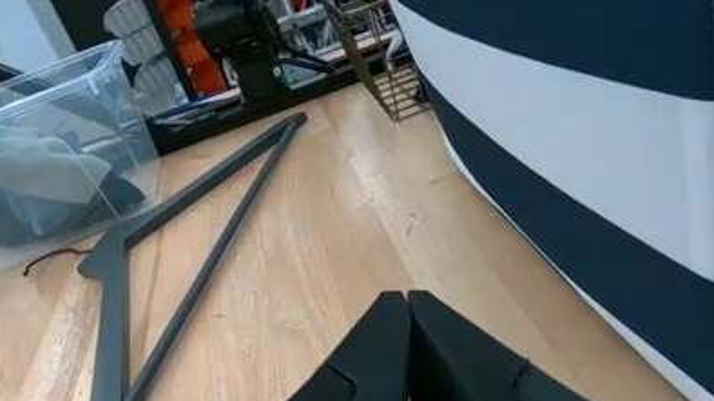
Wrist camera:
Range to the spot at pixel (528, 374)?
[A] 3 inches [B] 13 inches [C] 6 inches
A

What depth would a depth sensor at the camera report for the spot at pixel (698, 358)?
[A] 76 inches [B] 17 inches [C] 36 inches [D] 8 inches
D

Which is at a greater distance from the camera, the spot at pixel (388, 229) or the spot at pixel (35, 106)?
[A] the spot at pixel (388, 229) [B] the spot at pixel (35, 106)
B

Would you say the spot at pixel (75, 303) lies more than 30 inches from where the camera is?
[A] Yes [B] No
B

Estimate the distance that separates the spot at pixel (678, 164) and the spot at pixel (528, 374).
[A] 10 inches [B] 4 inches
B

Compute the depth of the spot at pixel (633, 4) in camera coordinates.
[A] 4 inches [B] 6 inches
B

